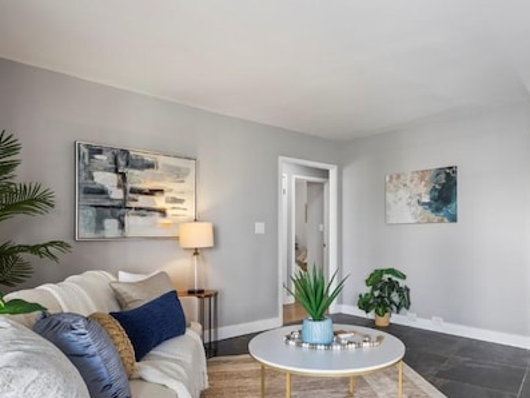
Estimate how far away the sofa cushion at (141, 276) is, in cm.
285.3
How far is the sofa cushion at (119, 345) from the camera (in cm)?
183.4
